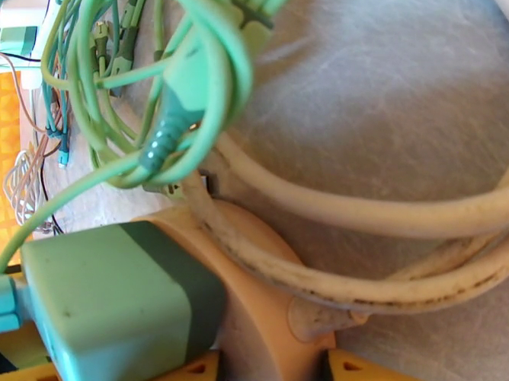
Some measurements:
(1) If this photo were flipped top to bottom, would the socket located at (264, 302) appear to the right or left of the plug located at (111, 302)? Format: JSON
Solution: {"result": "right"}
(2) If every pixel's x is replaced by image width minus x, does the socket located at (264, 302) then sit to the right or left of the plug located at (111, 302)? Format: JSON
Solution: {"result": "left"}
